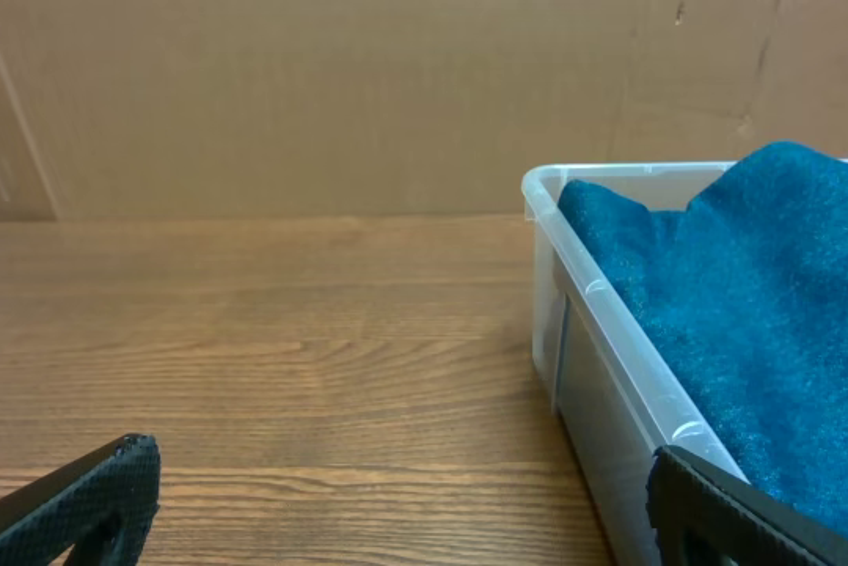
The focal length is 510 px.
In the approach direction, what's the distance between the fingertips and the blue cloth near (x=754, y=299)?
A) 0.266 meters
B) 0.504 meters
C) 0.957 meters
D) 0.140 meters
D)
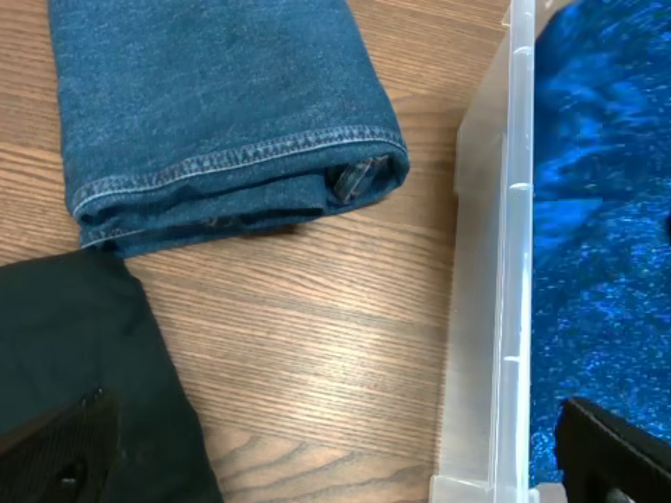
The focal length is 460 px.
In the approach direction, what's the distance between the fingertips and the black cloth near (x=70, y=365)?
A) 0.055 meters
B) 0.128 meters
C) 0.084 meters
B)
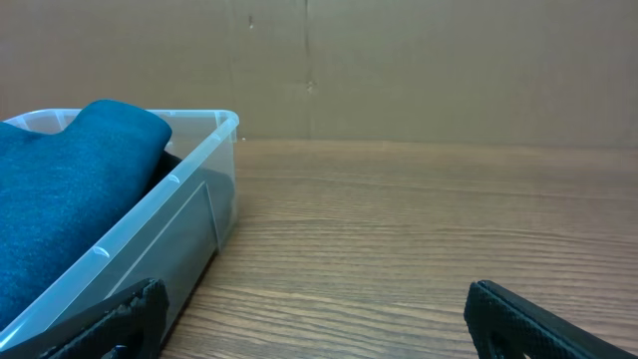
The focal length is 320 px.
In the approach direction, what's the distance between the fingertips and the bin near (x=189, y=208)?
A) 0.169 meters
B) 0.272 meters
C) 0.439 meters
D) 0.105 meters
A)
